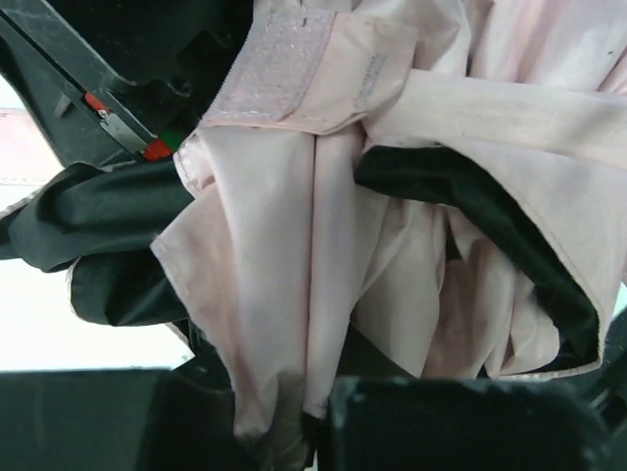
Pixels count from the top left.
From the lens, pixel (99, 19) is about 7.5 cm away.
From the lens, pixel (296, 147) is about 8.4 cm away.
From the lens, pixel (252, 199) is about 7.8 cm away.
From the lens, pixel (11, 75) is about 12.2 cm away.
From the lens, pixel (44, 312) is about 16.8 cm away.
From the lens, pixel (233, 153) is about 8.2 cm away.
